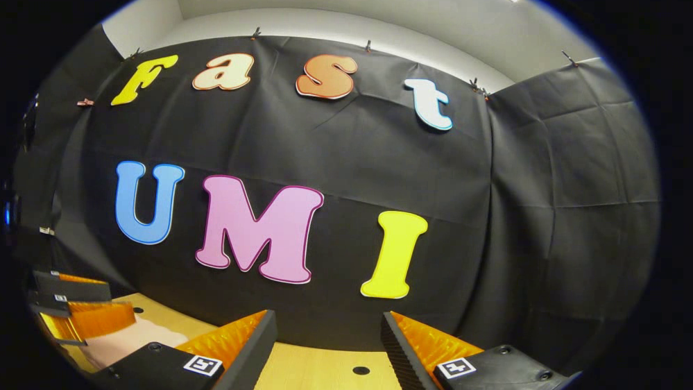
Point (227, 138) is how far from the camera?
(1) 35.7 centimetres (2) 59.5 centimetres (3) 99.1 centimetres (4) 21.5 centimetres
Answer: 2
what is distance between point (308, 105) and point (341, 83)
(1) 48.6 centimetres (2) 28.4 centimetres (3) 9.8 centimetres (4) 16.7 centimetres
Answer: 4
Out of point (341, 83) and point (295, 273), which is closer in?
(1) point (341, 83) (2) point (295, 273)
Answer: 2
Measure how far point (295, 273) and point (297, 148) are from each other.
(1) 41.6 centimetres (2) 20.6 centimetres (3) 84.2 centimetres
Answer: 1
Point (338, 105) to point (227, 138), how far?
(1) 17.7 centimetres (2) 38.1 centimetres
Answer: 2
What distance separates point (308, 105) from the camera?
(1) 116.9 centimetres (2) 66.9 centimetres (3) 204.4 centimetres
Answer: 2
